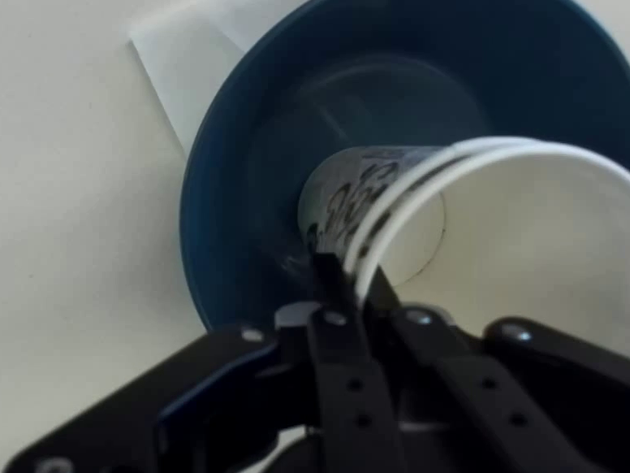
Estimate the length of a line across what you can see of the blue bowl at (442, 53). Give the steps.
Actual size ≈ 15.5 cm
Edges: (181, 200), (613, 42)
Size in pixels = √((613 − 181)² + (200 − 42)²) = 460 px
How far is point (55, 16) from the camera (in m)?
0.242
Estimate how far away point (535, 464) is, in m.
0.077
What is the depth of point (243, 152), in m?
0.258
